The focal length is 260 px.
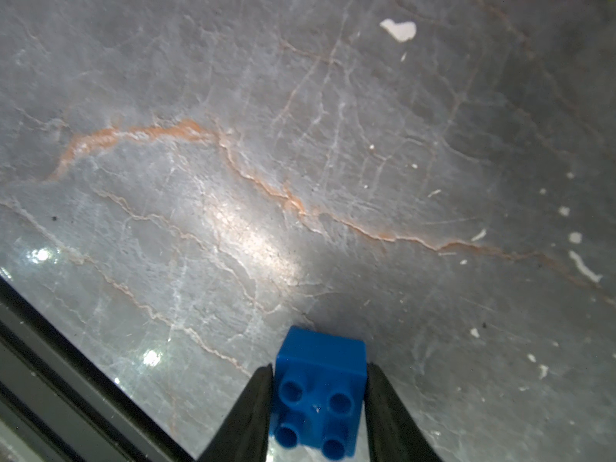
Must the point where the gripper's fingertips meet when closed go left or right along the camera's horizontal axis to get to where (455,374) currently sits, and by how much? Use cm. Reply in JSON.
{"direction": "right", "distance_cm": 5.2}

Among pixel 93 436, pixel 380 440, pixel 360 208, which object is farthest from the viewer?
pixel 93 436

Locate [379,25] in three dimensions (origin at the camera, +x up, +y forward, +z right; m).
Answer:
(0.065, 0.086, 0.024)

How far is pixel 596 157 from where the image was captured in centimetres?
7.9

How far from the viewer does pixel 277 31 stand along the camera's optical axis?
3.65 inches

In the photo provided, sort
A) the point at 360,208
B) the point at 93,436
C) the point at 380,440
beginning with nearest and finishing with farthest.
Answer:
the point at 380,440
the point at 360,208
the point at 93,436

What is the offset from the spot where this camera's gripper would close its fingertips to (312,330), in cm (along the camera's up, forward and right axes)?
(1.2, 1.2, -0.3)

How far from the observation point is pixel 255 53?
0.10 metres

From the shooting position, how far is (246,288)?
0.11 meters

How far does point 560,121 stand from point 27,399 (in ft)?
0.86

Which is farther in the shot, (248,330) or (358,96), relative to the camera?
(248,330)

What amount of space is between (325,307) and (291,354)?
0.02m

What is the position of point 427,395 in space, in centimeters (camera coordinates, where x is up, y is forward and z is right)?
(-6.2, 10.2, 4.8)

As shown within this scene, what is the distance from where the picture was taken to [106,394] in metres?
0.13

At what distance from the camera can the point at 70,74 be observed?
11.1cm

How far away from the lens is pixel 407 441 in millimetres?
61

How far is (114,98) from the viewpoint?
0.357 ft

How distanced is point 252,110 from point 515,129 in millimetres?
92

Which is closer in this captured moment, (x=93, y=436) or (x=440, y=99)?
(x=440, y=99)

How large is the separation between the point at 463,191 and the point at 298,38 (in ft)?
0.25

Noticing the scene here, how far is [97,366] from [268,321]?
0.304 ft

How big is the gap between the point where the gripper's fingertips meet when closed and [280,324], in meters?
0.03

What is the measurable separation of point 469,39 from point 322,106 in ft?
0.17

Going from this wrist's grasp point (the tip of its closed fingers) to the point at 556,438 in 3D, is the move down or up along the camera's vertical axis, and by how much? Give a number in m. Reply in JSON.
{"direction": "down", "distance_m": 0.023}

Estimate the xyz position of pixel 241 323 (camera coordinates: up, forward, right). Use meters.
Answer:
(-0.037, 0.113, -0.028)

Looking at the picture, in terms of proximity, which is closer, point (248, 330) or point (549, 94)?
point (549, 94)

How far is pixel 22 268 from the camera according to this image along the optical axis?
0.13 meters
